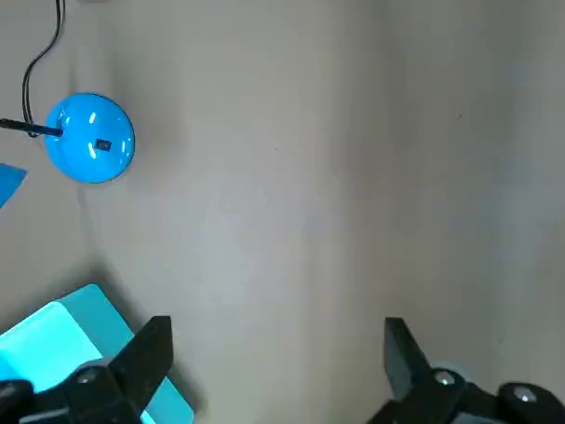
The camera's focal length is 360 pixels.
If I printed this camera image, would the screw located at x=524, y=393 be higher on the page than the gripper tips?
No.
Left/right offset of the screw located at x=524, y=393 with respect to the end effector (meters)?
Approximately 0.065 metres right.
